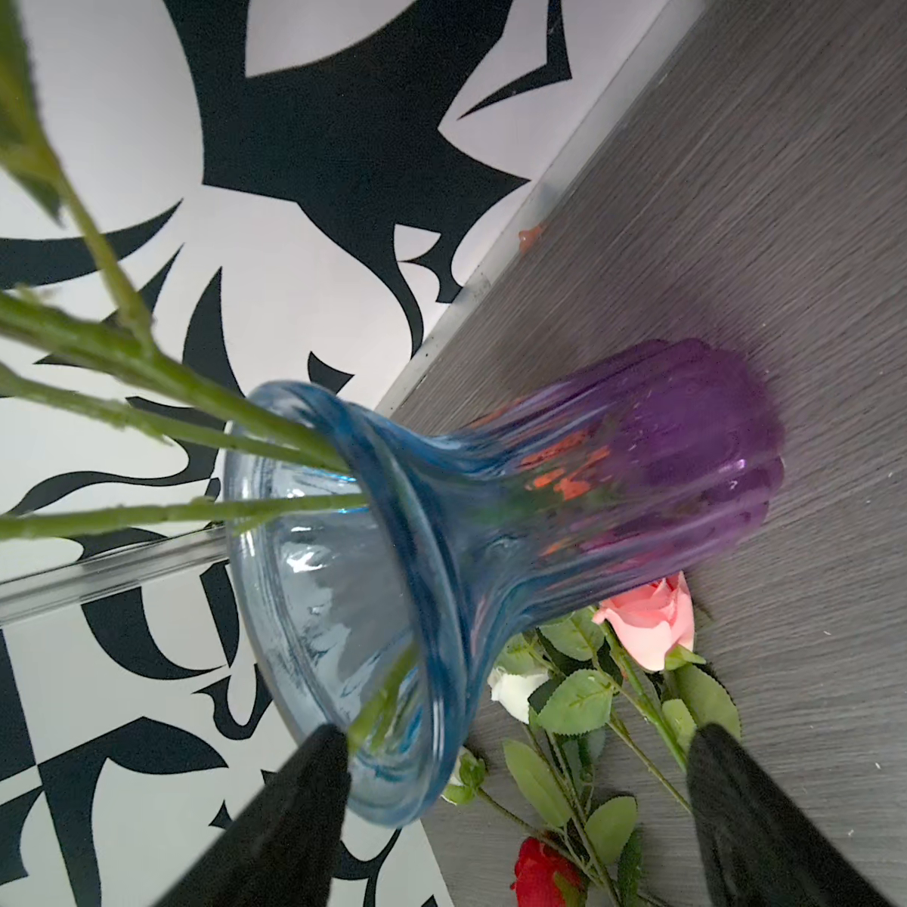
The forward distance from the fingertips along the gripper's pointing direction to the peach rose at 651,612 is 14.4 cm.
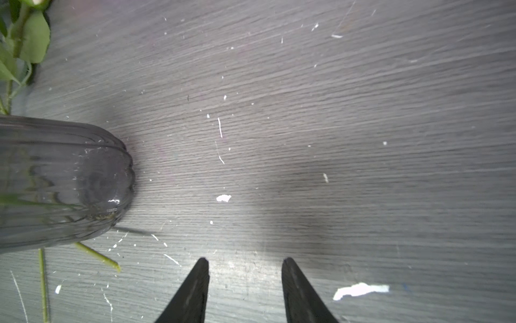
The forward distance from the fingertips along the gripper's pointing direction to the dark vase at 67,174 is 5.7 cm.
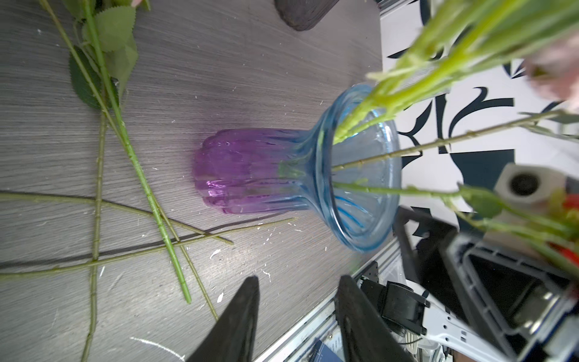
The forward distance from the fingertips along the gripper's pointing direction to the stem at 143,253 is 9.9 cm.
